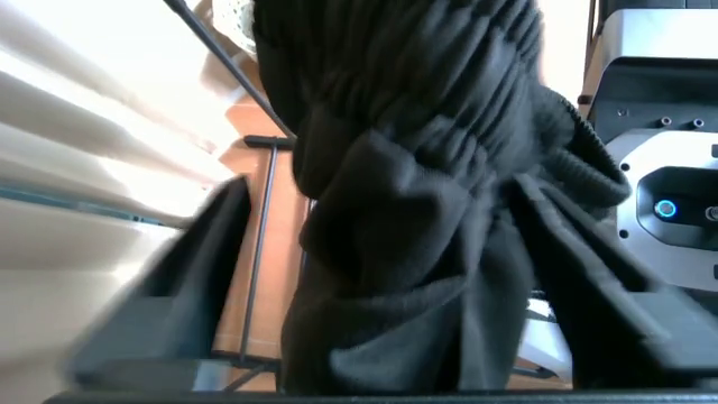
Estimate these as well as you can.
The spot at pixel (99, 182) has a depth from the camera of 78.5 cm.
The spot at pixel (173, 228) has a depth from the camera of 104.0 cm.
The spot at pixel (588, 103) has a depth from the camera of 36.8 cm.
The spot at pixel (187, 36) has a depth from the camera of 105.8 cm.
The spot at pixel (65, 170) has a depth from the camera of 70.9 cm.
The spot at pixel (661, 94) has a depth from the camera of 34.5 cm.
